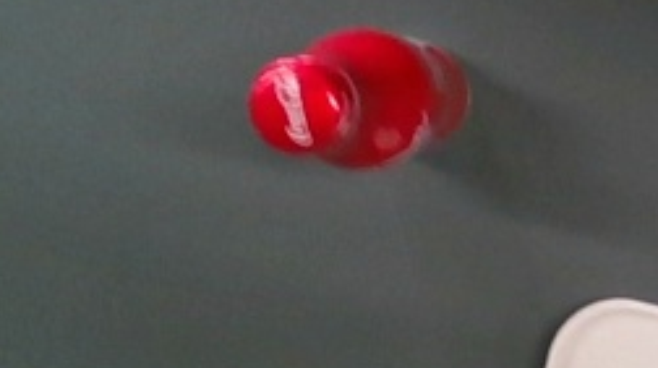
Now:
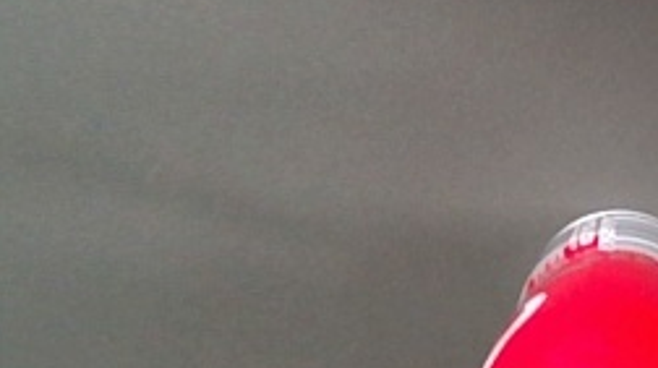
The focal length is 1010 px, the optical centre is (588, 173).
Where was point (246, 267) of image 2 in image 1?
[178, 82]
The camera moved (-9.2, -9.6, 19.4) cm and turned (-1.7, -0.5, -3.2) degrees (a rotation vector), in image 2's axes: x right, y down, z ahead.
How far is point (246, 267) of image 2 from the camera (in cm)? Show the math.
In image 1: (178, 82)
Lens distortion: small
Corrected for the turn = (178, 82) rotated by (1.7, 0.5, 3.2) degrees = (193, 30)
Shift in y = 30 - 267 = -237 px
Pixels from centre = 30 - 173 = -143 px
Depth = (focal length * move down - pixels from centre * move ahead) / shift = (1010 * (-9.6) - (-143) * 19.4) / (-237) = (-9696 - (-2774.2)) / (-237) = -6921.8 / (-237) = 29.2 cm
